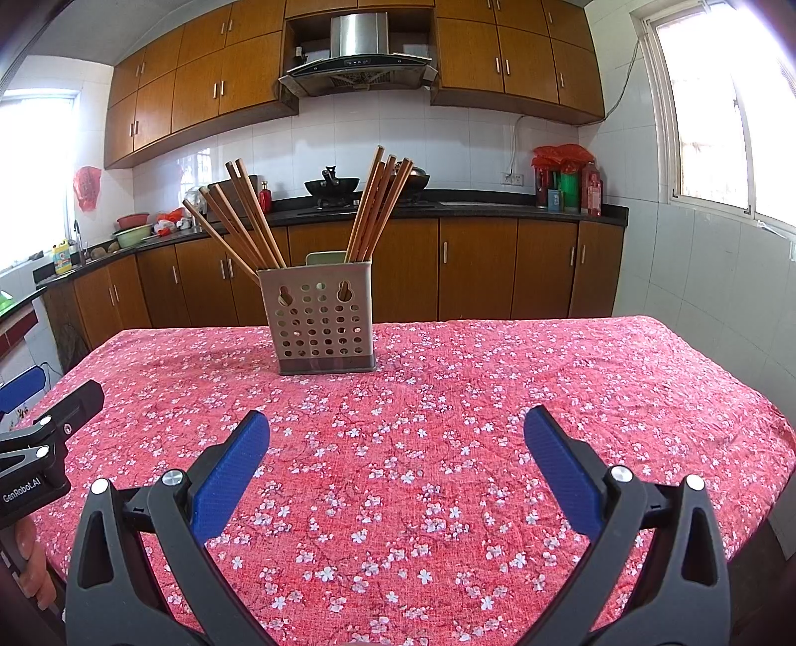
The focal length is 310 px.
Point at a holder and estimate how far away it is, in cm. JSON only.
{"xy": [319, 310], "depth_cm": 35.2}
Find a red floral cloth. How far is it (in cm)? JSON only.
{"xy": [399, 512], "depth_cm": 20.3}
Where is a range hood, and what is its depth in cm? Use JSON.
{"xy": [360, 61], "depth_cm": 119.3}
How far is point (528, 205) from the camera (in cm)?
186.5
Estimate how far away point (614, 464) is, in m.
0.211
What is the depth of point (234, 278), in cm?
152.3
